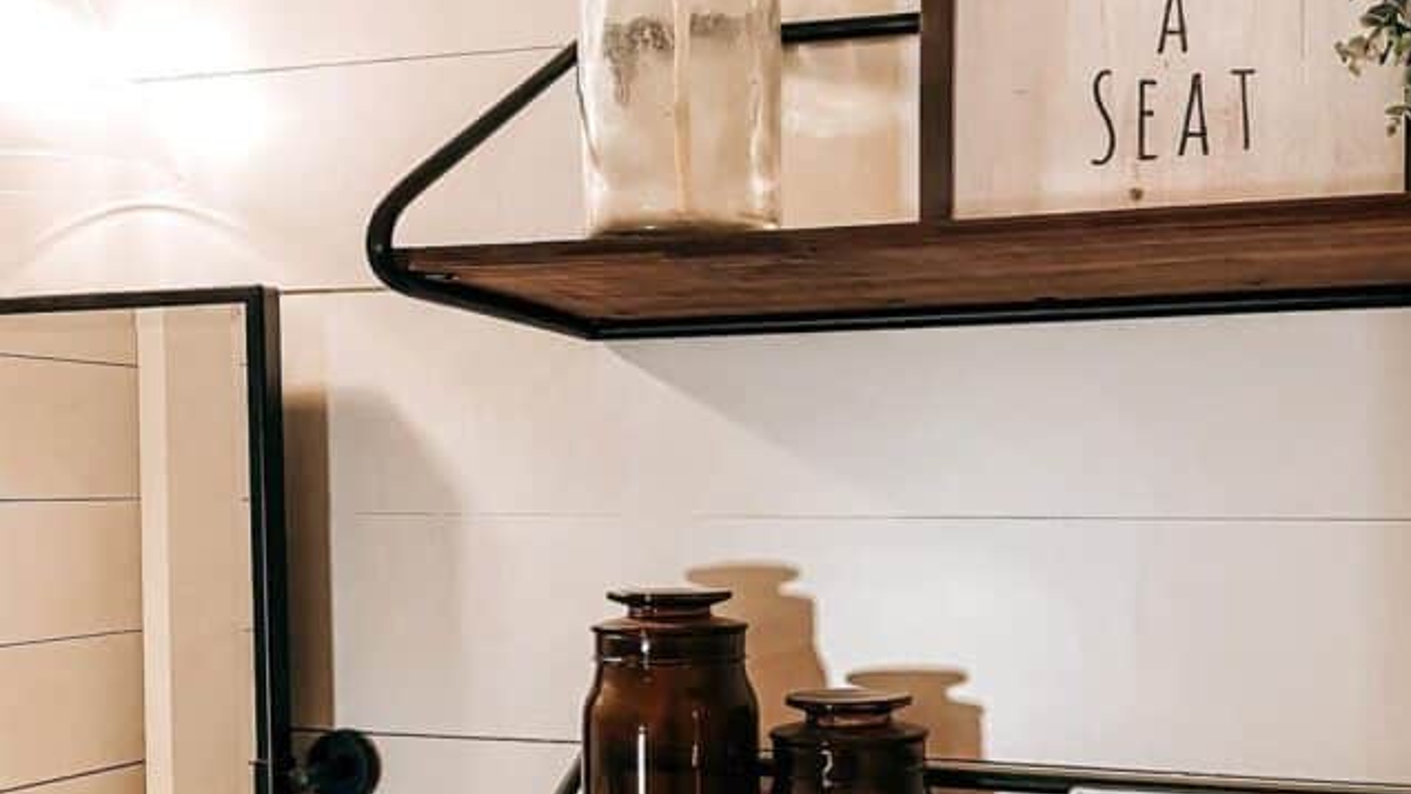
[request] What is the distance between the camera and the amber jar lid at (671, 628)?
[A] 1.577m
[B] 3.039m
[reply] [A]
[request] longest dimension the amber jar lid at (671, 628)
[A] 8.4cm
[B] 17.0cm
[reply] [A]
